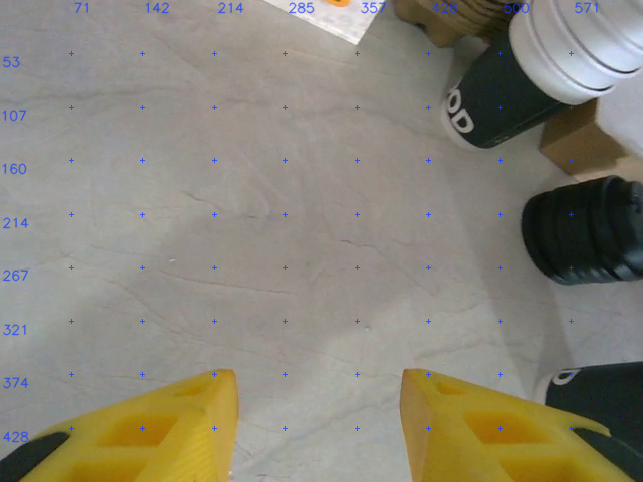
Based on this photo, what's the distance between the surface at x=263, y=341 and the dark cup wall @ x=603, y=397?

About 22.6 cm

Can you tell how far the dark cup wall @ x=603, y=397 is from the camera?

About 25.8 cm

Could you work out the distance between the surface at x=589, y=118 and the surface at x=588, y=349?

About 20.6 cm

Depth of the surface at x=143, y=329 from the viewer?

About 22.5 cm

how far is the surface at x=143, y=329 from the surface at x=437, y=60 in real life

About 35.0 cm

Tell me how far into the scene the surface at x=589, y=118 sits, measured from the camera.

About 35.2 cm

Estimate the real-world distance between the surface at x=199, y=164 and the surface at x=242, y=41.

About 11.3 cm

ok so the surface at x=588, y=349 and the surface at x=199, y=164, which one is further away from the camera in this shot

The surface at x=588, y=349

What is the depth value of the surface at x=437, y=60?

About 38.0 cm

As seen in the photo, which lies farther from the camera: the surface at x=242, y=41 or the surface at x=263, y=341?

The surface at x=242, y=41

